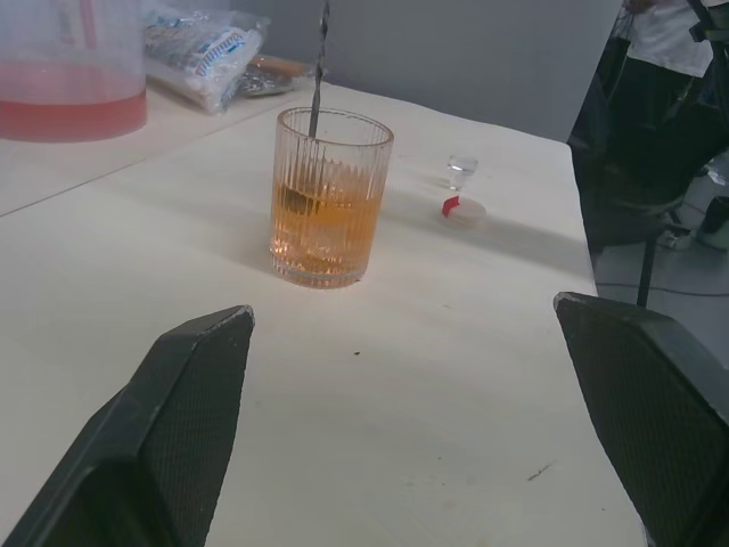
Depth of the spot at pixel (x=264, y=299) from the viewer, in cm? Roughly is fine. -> 26 cm
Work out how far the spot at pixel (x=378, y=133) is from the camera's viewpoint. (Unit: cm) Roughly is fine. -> 28 cm
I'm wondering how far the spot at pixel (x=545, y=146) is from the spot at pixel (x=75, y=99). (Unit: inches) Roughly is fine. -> 23 in
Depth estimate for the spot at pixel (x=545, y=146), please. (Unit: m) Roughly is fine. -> 0.65 m
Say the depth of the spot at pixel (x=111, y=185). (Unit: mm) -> 347 mm
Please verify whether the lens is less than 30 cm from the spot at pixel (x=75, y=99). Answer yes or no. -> No
